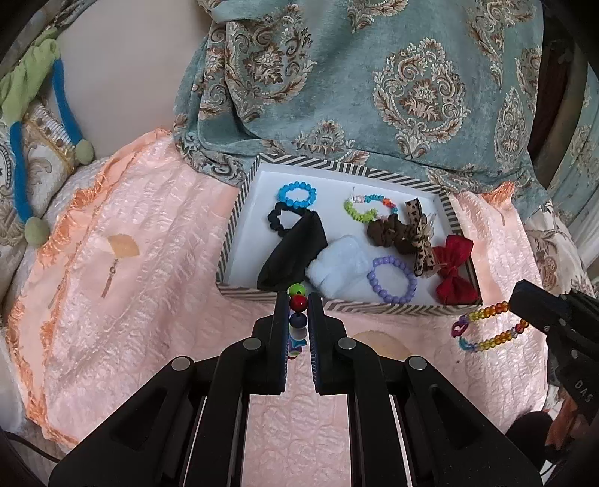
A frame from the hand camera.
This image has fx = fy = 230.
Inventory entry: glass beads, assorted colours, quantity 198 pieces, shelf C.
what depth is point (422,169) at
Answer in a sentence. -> The depth of point (422,169) is 40.4 cm.
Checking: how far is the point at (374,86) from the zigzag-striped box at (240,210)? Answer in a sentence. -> The real-world distance between the point at (374,86) and the zigzag-striped box at (240,210) is approximately 32.3 cm.
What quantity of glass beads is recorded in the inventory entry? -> 198 pieces
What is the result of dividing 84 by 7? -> Dividing 84 by 7 gives 12.
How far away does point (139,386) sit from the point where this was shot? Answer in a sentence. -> Measured from the camera, point (139,386) is 15.2 cm away.
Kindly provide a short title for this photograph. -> Grippers handling beaded bracelets near a tray
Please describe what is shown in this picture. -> A black two-fingered gripper holds a string of colourful beads in front of a shallow tray containing beaded bracelets and fabric items, while another gripper at the right holds a second beaded bracelet.
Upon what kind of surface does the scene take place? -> A pink textured fabric cover
